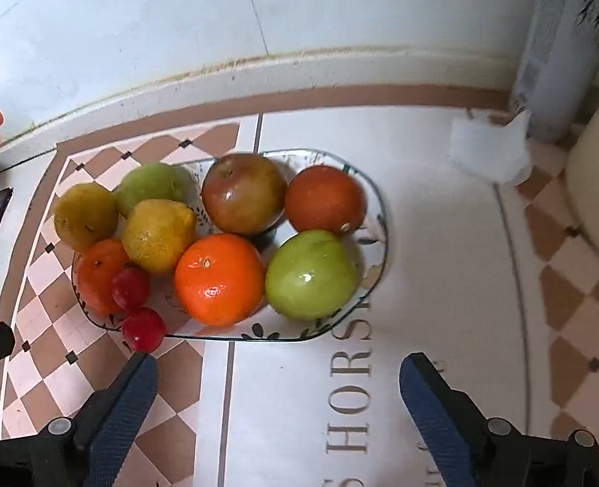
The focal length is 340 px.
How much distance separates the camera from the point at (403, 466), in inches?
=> approx. 7.2 inches
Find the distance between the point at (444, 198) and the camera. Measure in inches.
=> approx. 10.6 inches
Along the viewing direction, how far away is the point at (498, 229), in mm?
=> approx. 249 millimetres
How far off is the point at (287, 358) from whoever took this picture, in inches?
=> approx. 9.1 inches
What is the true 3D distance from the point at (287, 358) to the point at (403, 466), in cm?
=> approx. 11.6 centimetres
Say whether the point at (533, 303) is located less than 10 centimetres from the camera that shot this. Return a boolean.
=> false
